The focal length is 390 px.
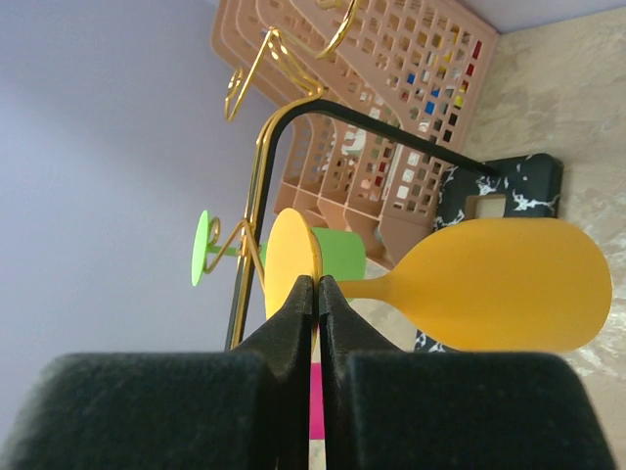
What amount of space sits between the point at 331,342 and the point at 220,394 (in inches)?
2.08

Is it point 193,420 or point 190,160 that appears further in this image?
point 190,160

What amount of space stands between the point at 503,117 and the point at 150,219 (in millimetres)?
592

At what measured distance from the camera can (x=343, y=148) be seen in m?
0.591

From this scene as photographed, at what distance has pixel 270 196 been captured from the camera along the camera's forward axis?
2.594ft

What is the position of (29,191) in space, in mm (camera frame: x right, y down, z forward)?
(-464, -78, 607)

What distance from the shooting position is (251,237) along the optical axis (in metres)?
0.275

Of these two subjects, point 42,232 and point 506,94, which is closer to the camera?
point 506,94

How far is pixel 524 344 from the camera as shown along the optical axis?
0.593 feet

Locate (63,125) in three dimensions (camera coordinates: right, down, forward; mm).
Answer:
(-409, -182, 605)

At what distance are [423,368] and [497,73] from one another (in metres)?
0.518

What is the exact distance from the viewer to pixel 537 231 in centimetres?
19.2

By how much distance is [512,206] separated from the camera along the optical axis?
1.289 ft

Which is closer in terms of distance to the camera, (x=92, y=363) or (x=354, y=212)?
(x=92, y=363)

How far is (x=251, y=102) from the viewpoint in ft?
2.386

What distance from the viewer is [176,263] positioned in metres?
0.741

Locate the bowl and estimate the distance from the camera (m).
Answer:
(504, 284), 0.178 m

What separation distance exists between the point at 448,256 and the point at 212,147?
0.616 meters
